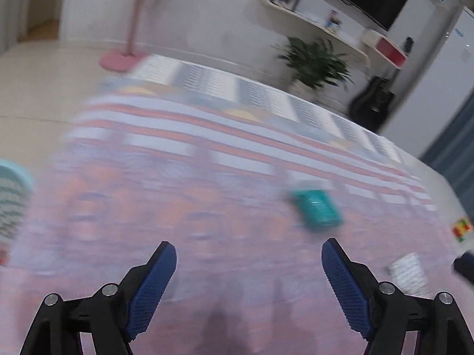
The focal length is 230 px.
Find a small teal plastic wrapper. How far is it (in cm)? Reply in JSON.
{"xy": [316, 208], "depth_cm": 23.2}
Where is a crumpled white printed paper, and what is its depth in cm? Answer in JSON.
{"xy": [409, 272], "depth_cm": 23.7}
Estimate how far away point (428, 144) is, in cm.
160.0
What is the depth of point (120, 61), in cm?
106.3
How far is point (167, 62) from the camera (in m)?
0.387
